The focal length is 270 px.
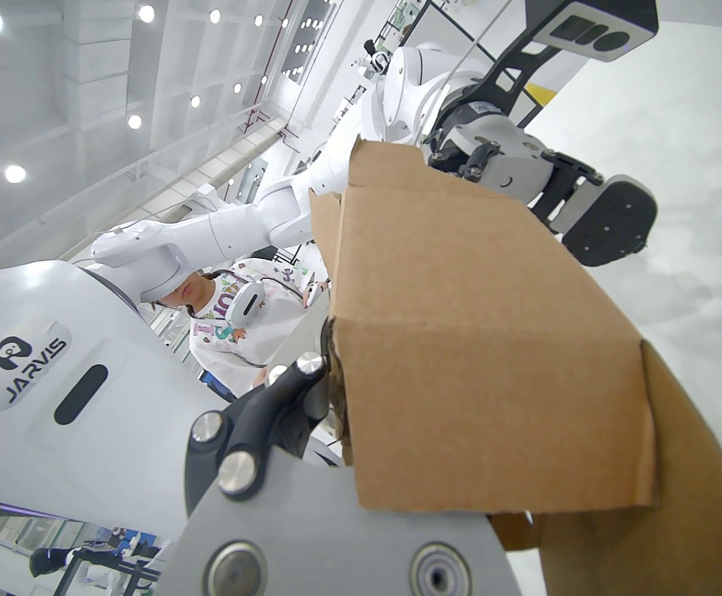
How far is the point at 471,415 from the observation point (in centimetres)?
6.0

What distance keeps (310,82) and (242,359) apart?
6581 mm

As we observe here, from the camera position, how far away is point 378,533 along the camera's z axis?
5.2 centimetres

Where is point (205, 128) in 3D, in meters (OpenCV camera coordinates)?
(-3.152, -3.120, 5.408)

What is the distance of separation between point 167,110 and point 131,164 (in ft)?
3.67

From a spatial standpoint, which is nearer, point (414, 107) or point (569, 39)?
point (569, 39)

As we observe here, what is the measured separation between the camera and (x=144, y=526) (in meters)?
0.32

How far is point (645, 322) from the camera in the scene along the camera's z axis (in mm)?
202

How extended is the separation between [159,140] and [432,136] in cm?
609.9

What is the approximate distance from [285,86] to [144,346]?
7243mm

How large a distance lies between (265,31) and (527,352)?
7.48m

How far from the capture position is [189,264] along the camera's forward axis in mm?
492

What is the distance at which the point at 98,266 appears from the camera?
394 millimetres

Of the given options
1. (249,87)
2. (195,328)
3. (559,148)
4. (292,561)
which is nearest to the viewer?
(292,561)

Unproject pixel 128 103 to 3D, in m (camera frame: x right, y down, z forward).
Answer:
(-3.642, -2.791, 3.993)

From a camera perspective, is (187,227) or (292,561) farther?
(187,227)

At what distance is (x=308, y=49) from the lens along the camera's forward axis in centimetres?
550.0

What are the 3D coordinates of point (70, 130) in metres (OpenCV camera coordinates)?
(-3.925, -2.029, 3.310)

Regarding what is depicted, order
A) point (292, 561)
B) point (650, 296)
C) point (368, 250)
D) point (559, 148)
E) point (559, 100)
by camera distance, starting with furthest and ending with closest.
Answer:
point (559, 100) → point (559, 148) → point (650, 296) → point (368, 250) → point (292, 561)

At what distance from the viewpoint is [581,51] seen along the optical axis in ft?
0.48

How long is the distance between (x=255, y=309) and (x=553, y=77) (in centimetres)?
179.2

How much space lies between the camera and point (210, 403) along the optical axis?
42.5 cm
